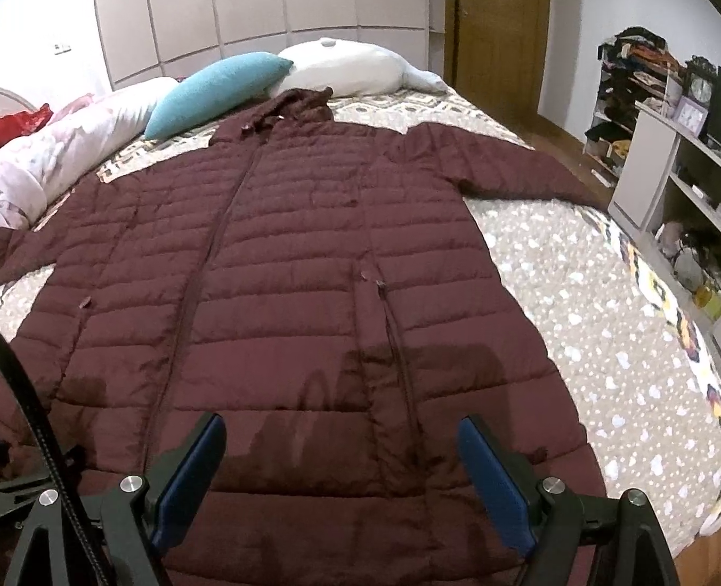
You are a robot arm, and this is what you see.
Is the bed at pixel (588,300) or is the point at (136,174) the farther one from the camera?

The point at (136,174)

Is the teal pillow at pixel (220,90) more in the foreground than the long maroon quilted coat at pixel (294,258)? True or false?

False

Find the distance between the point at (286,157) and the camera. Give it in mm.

About 415 millimetres

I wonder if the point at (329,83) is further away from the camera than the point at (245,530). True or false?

True

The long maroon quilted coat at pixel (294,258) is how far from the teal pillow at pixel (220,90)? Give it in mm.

About 718 millimetres

